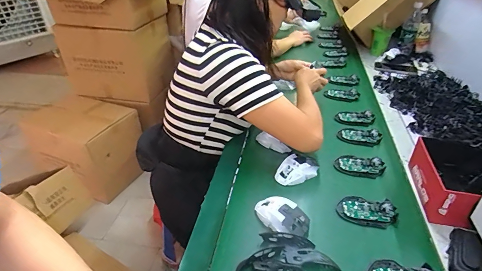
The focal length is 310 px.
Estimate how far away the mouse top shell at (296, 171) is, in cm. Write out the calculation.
Endpoints: (276, 169), (318, 169)
True span ≈ 9.9 cm
Span in the image = 318 − 276 = 42 px
Depth = focal length × true span / span in the image = 310 × 9.9 / 42 = 73.1 cm
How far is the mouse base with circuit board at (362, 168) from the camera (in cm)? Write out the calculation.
Endpoints: (333, 164), (385, 168)
True span ≈ 12.7 cm
Span in the image = √((385 − 333)² + (168 − 164)²) = 52 px
Depth = focal length × true span / span in the image = 310 × 12.7 / 52 = 75.7 cm
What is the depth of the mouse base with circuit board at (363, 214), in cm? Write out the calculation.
Endpoints: (336, 209), (398, 214)
True span ≈ 12.9 cm
Span in the image = √((398 − 336)² + (214 − 209)²) = 62 px
Depth = focal length × true span / span in the image = 310 × 12.9 / 62 = 64.5 cm
